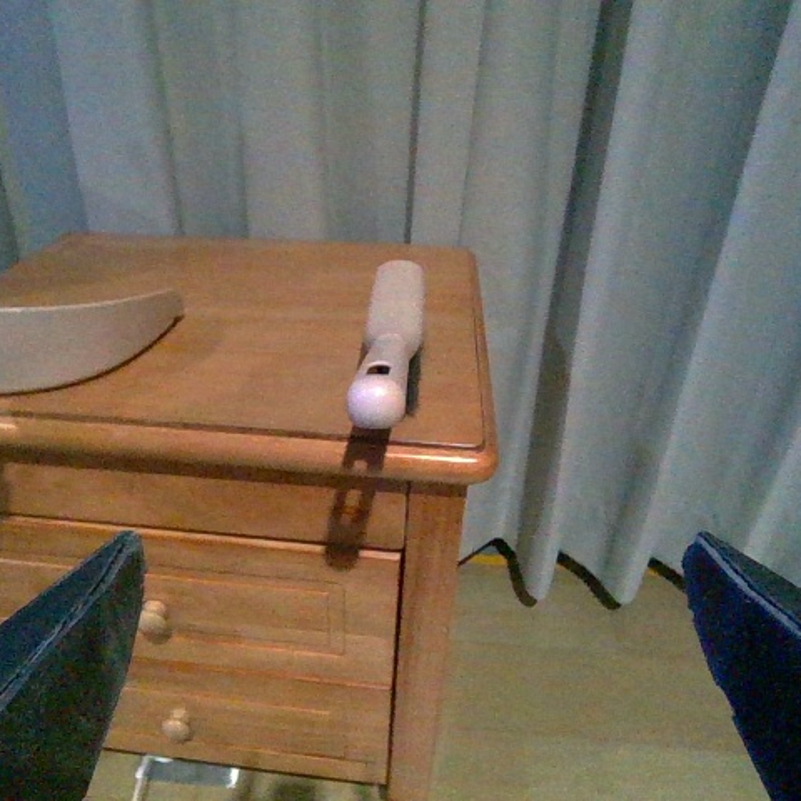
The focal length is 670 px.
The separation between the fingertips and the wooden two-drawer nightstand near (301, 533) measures 36 cm.
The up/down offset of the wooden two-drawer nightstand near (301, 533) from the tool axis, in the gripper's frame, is 23 cm down.
